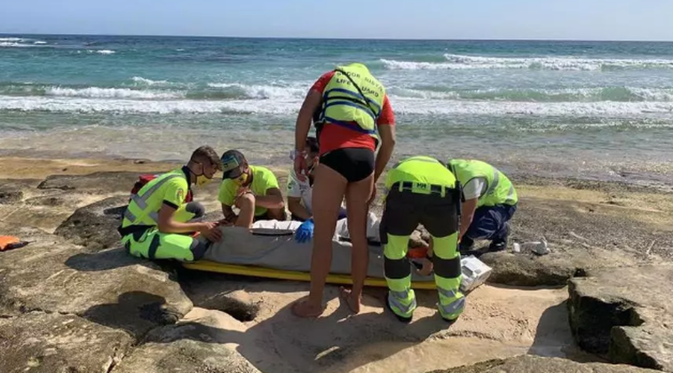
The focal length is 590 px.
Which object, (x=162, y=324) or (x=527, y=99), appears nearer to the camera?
(x=162, y=324)

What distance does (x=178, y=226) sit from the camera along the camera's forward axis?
4.27 metres

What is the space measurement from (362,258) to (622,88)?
18940 mm

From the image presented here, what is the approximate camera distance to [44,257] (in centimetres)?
425

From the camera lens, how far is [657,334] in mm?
3180

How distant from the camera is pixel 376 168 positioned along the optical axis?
381 centimetres

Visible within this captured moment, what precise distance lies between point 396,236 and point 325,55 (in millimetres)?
36866

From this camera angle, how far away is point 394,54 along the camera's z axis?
40719 millimetres

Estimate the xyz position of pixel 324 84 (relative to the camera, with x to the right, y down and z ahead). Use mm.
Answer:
(-72, -608, 3557)

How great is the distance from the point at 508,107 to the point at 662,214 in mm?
9891

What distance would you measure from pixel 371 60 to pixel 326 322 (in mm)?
31911

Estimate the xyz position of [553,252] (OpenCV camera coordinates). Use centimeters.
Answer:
(179, 54, 489)

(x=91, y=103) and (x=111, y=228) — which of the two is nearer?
(x=111, y=228)

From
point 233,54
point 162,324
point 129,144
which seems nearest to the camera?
point 162,324

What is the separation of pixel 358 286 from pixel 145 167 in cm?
608

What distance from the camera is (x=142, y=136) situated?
11906 mm

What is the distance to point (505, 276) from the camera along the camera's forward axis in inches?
178

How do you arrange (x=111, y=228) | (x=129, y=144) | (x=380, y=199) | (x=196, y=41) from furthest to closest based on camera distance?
(x=196, y=41) → (x=129, y=144) → (x=380, y=199) → (x=111, y=228)

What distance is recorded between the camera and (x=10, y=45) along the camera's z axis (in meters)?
47.6

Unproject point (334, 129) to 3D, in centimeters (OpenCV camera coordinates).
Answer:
(-1, -34, 352)

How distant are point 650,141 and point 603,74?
17037 millimetres

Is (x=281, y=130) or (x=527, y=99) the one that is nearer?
(x=281, y=130)

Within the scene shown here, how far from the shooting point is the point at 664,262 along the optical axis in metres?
4.88
